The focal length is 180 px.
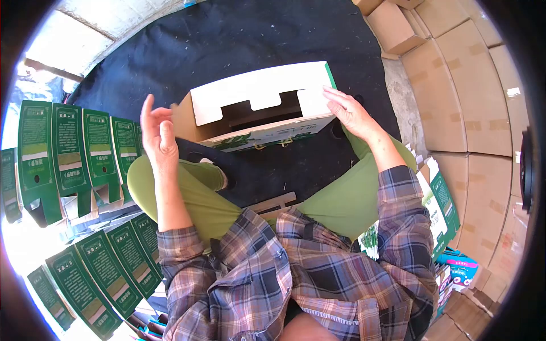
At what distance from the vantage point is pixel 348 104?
0.984 ft

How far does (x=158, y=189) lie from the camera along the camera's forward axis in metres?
0.263

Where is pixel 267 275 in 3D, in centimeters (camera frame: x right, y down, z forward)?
(-0.1, 15.7, 22.4)

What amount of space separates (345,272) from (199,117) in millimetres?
430

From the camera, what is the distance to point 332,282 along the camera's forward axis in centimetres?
19.6

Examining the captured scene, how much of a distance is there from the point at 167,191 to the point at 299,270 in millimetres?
245

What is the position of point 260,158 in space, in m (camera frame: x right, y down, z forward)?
(-0.033, -0.047, 0.711)

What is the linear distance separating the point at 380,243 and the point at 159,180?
0.425 metres

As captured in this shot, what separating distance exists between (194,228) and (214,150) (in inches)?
17.37

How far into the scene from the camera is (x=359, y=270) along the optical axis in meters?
0.203

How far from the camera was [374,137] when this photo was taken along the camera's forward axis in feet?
0.909

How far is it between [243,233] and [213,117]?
0.923 ft

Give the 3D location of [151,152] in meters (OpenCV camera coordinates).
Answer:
(-0.189, -0.028, 0.236)

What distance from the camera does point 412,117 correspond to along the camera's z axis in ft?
2.274

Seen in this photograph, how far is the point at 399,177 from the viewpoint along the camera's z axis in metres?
0.254

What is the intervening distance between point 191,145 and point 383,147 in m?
0.696

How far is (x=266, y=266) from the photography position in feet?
0.802

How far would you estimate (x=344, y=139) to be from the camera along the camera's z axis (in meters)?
0.676
